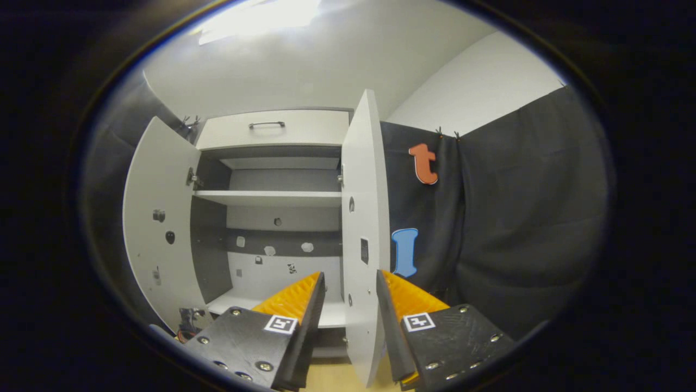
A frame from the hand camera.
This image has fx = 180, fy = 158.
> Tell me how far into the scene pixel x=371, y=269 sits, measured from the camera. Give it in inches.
8.1 in
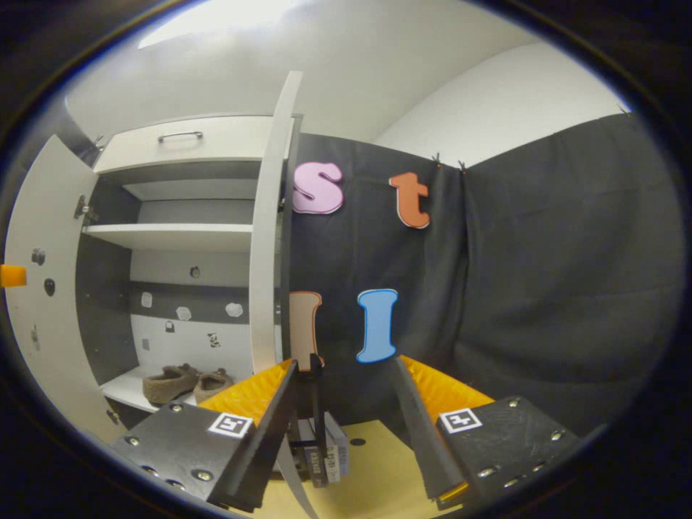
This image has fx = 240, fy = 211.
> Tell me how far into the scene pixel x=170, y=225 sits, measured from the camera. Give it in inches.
13.0 in
